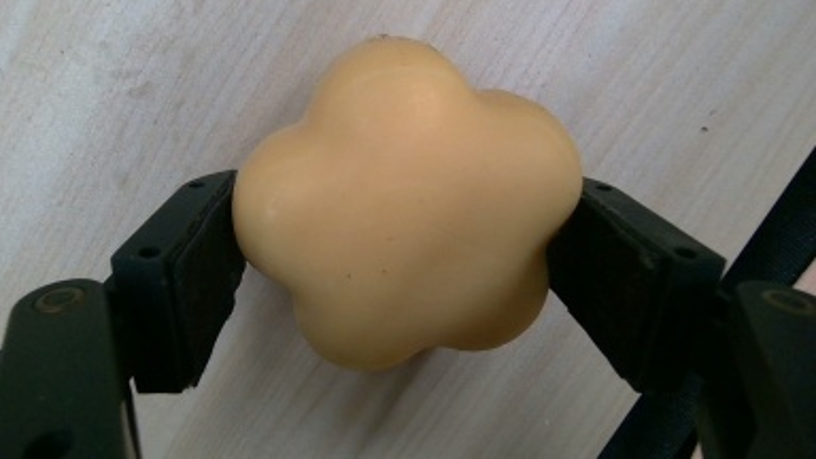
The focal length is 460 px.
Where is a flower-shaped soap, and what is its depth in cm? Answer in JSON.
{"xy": [406, 194], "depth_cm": 7.3}
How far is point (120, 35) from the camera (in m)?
0.109
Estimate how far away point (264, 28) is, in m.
0.111
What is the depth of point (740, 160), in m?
0.123
